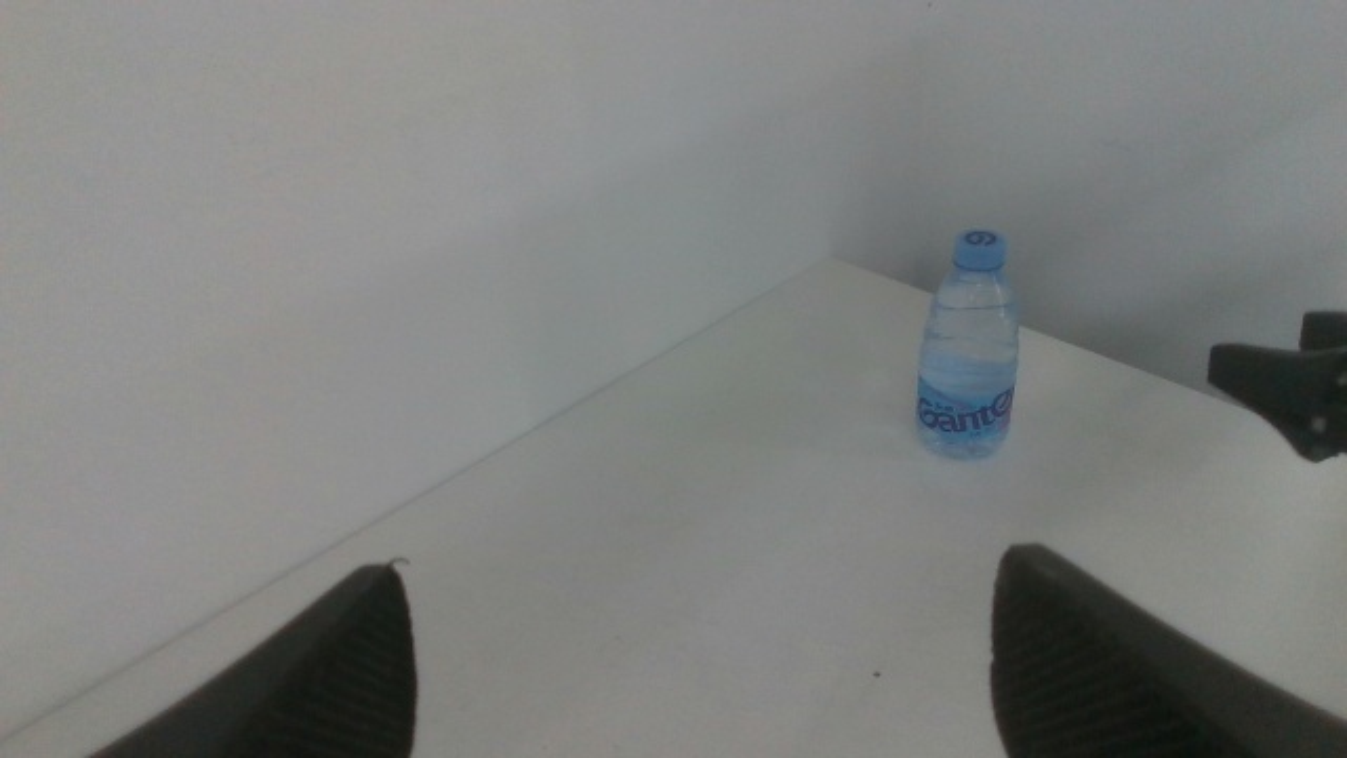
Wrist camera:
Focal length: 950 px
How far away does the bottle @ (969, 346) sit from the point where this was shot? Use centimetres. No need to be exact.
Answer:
62 centimetres
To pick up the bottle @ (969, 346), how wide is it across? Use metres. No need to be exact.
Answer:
0.06 metres
